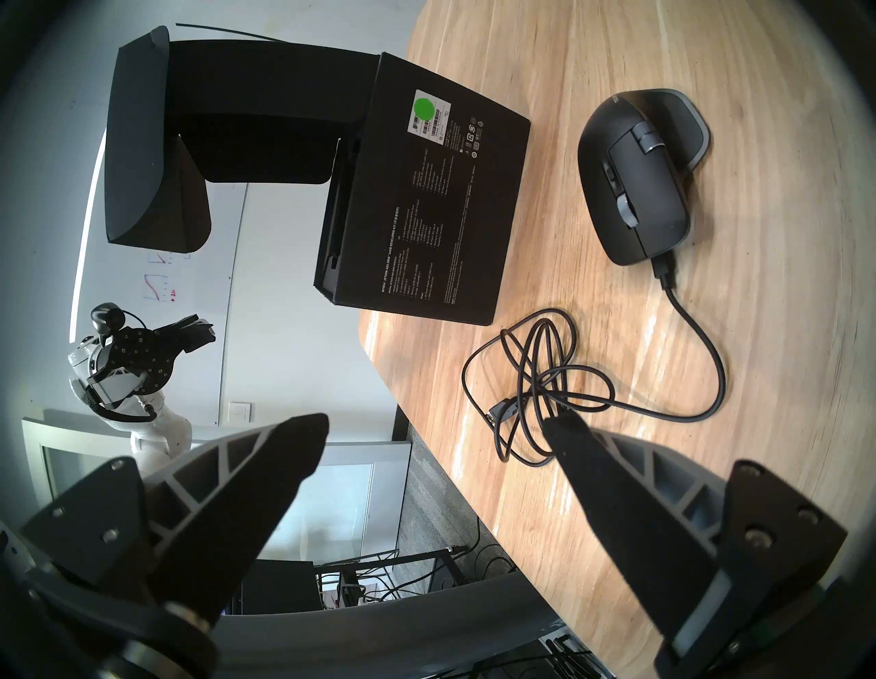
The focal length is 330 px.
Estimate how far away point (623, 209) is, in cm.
17.4
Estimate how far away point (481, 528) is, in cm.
148.8
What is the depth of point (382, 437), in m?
2.33
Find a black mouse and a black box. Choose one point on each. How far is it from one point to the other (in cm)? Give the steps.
Black mouse: pixel (628, 168), depth ≈ 16.6 cm
Black box: pixel (424, 196), depth ≈ 27.7 cm
Difference in the image plane ≈ 11.6 cm
Depth difference = 27.7 - 16.6 = 11.1 cm
Distance = √(difference in the image plane² + depth difference²) = √(11.6² + 11.1²) = 16.1 cm
